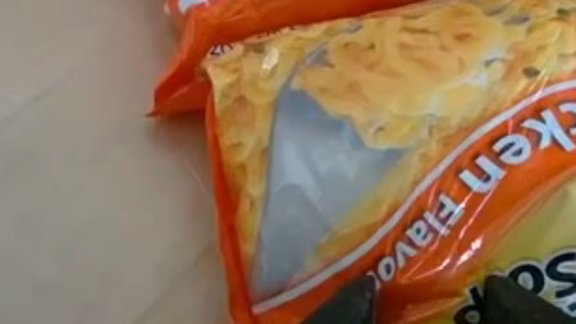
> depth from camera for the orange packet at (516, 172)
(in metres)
0.102 metres
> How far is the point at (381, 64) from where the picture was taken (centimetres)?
11.6 centimetres
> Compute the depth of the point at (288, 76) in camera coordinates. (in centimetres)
11.9 centimetres
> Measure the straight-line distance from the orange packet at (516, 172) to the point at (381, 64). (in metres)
0.033 metres
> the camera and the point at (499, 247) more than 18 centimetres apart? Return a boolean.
false
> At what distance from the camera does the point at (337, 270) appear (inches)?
4.1 inches
